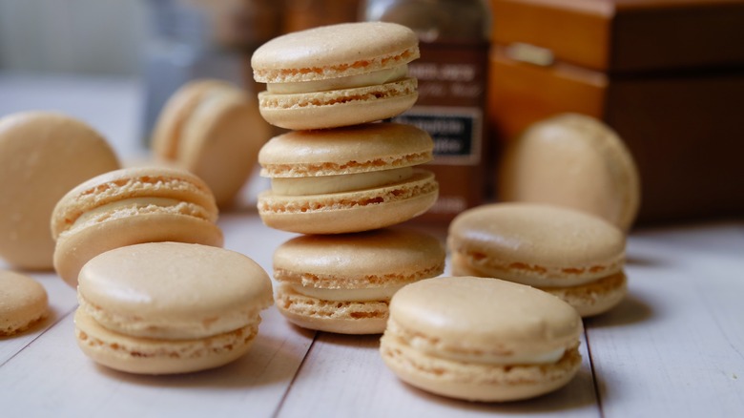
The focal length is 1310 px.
**Before I do anything, I need to know how wide the stack of macaron at (x=345, y=174) is.
1. 7.2 centimeters
2. 2.6 centimeters
3. 1.5 centimeters
4. 4.3 centimeters**
4

**Given the black label on jar at (x=449, y=132) and the macaron bottom shell at (x=477, y=374), return the one closer to the camera.
1. the macaron bottom shell
2. the black label on jar**
1

**Now find how far the cream filling at (x=171, y=323) is from the black label on jar at (x=449, y=132).
1. 15.9 centimeters
2. 9.4 centimeters**
1

**Along its longest axis, how long is the macaron at (x=481, y=340)?
1. 6.2 centimeters
2. 4.4 centimeters**
2

**How long is the macaron bottom shell at (x=477, y=374) physically?
1. 4.1 centimeters
2. 33.1 centimeters
3. 8.2 centimeters
4. 16.5 centimeters**
1

**The stack of macaron at (x=345, y=174) length?
1. 1.7 centimeters
2. 4.7 centimeters
3. 2.8 centimeters
4. 7.8 centimeters**
4

